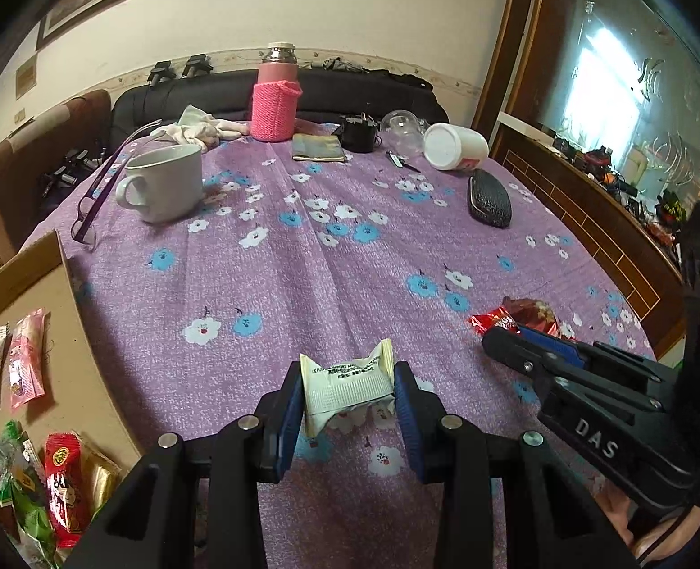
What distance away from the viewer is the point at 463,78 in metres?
1.30

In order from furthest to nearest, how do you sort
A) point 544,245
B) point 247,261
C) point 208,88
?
1. point 208,88
2. point 544,245
3. point 247,261

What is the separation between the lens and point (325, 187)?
30.9 cm

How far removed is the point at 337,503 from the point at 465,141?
495mm

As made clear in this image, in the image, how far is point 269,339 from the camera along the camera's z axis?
167mm

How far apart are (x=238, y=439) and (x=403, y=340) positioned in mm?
140

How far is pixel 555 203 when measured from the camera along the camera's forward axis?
84.1 centimetres

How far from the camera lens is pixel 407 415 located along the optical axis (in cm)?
8.4

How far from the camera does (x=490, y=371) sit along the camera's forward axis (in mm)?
178

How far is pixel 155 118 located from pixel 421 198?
4.583 feet

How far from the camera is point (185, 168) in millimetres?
211

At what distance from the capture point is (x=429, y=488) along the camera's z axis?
0.384 feet

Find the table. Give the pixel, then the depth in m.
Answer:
(306, 273), 0.212 m

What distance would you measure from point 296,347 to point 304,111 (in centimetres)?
134.6

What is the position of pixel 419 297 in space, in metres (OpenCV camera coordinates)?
(0.055, 0.010, 0.216)

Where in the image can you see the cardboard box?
(59, 353)

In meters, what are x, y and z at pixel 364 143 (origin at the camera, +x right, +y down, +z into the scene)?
(0.025, -0.243, 0.431)

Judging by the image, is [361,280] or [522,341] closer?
[522,341]

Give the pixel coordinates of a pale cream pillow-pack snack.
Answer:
[347,386]
